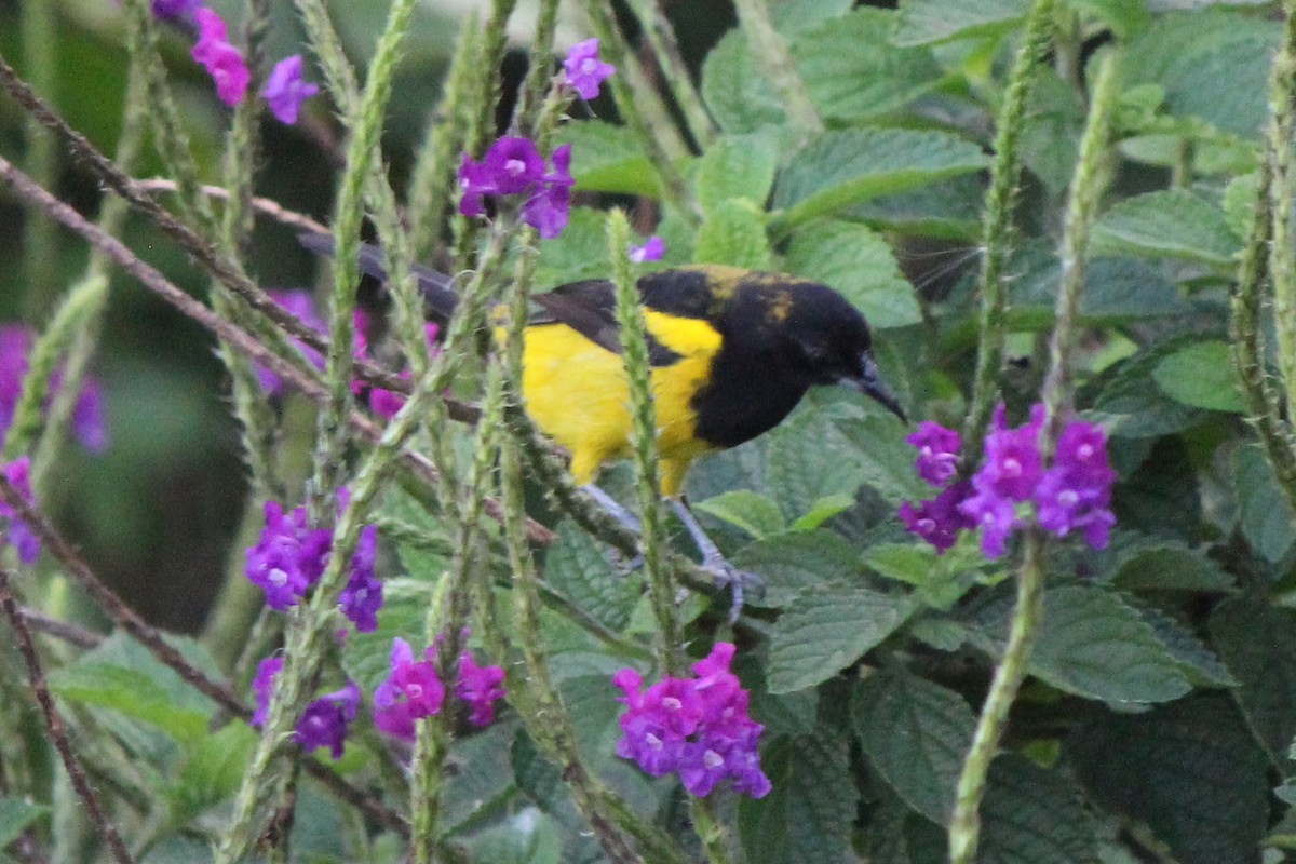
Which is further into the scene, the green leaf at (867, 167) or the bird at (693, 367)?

The bird.

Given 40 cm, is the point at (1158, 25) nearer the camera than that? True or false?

False.

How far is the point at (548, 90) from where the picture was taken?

About 61.2 cm.

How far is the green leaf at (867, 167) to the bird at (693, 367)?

About 16.2 cm.

